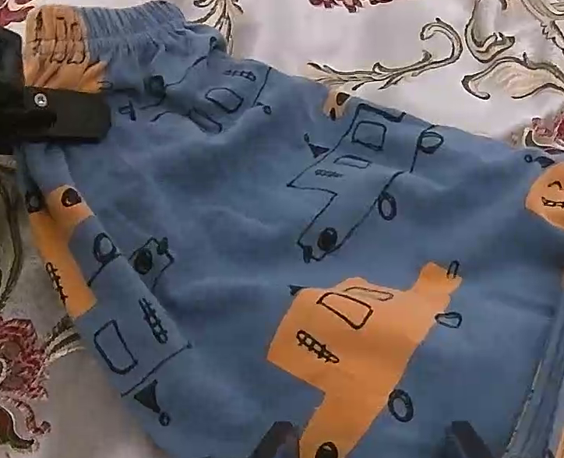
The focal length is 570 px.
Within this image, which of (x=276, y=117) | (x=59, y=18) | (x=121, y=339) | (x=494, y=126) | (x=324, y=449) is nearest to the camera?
(x=324, y=449)

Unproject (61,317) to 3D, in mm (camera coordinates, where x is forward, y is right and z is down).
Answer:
(215, -87, 32)

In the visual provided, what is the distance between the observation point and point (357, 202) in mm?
217

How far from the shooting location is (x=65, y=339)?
0.208 m

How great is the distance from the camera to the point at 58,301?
0.720 ft

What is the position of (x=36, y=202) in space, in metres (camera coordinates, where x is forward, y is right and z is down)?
(0.193, -0.087, -0.011)

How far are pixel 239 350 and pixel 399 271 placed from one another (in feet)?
0.202

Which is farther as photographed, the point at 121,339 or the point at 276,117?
the point at 276,117

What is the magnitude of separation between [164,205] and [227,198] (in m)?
0.026

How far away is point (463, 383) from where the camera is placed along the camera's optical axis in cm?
16.1

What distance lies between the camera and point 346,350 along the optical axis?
0.570 ft

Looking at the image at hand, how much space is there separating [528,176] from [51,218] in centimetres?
17.3

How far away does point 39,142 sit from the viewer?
19.0 cm

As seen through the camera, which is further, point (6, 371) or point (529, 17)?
point (529, 17)

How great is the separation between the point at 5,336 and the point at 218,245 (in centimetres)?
9.2

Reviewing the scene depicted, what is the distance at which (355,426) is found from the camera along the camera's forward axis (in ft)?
0.513

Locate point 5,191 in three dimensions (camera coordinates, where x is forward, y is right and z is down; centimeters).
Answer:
(24.0, -12.4, -1.9)

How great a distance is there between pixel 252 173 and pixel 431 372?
106mm

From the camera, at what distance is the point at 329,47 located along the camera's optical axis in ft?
1.149

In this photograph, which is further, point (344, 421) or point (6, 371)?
point (6, 371)

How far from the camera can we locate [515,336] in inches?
6.75

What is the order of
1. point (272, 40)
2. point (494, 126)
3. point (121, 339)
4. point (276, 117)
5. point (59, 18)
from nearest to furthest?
point (121, 339) → point (59, 18) → point (276, 117) → point (494, 126) → point (272, 40)

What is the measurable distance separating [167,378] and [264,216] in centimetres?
7.3
